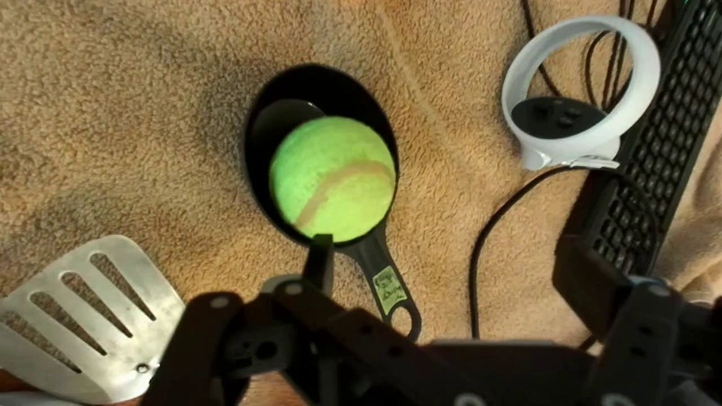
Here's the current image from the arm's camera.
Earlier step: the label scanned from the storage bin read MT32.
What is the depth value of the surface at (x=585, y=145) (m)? 0.259
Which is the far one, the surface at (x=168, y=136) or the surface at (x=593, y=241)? surface at (x=593, y=241)
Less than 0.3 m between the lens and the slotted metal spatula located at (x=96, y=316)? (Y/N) Y
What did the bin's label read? It read MT32.
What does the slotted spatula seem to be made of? It seems to be made of shiny metal.
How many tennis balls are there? One tennis ball.
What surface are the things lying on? They are lying on a fuzzy tan cloth, like a towel or blanket.
